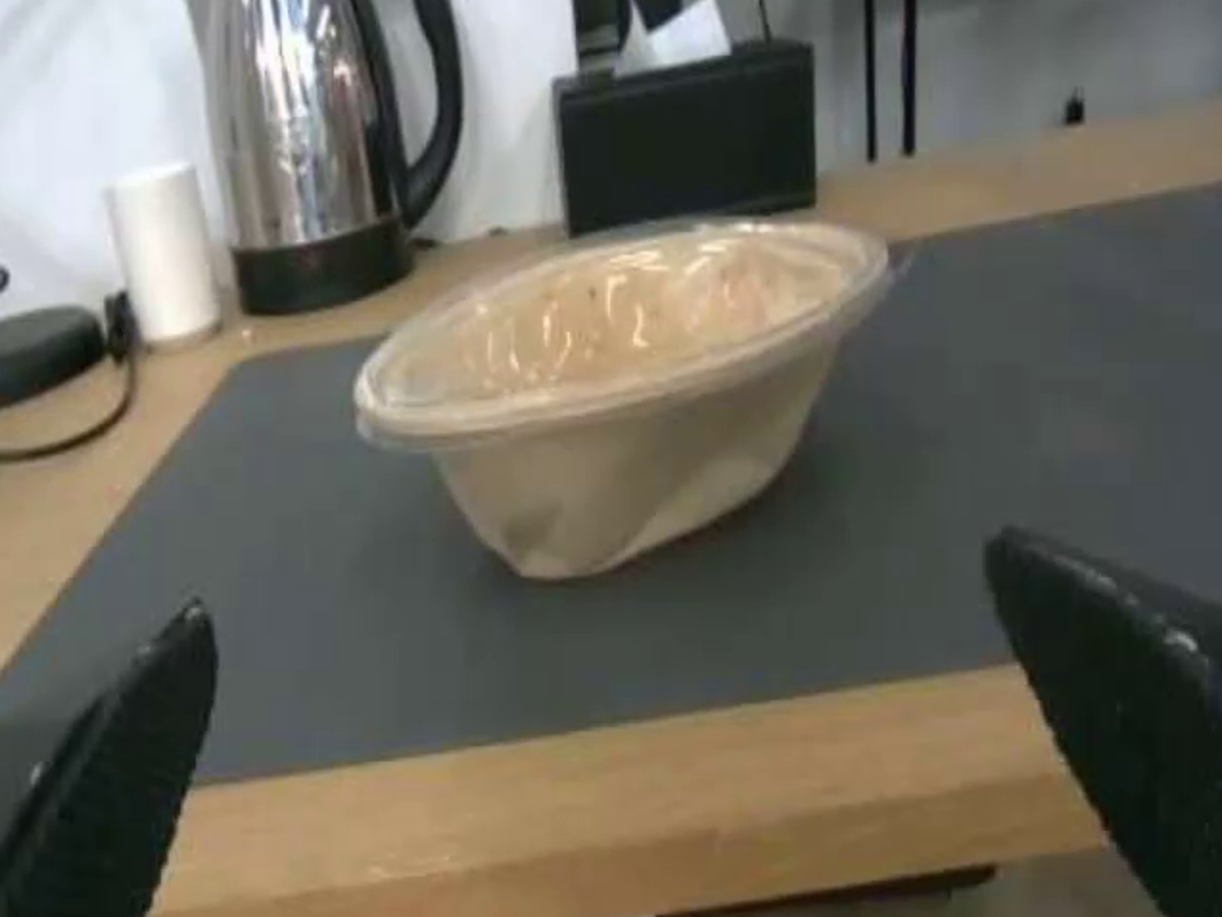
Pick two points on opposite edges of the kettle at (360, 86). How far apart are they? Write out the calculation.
Physical span ≈ 19.8 cm
Edge pixels: (210, 113), (461, 69)
Span in pixels = √((461 − 210)² + (113 − 69)²) = 255 px
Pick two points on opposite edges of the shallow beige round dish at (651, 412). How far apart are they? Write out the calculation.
Physical span ≈ 12.1 cm
Edge pixels: (588, 247), (696, 528)
Span in pixels = √((696 − 588)² + (528 − 247)²) = 301 px
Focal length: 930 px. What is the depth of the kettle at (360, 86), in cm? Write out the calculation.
Distance = focal length × physical span ÷ span in pixels = 930 × 19.8 ÷ 255 = 72.2 cm
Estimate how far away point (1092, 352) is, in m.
0.43
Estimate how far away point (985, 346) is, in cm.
45.1
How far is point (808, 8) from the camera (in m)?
2.63
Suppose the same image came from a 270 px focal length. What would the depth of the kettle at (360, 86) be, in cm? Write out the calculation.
Distance = focal length × physical span ÷ span in pixels = 270 × 19.8 ÷ 255 = 21.0 cm
